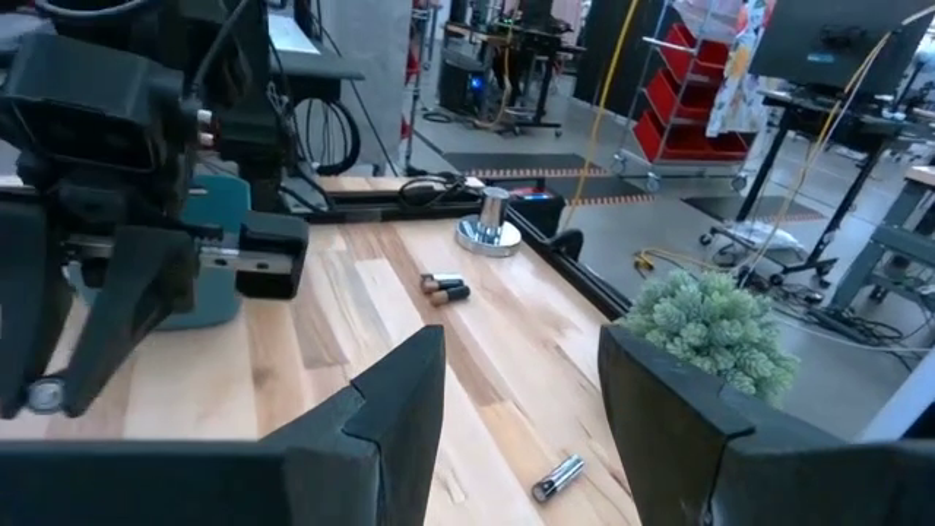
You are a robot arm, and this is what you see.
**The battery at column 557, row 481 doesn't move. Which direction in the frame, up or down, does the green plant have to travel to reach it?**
down

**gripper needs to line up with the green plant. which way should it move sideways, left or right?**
right

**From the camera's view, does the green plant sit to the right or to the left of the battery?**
right

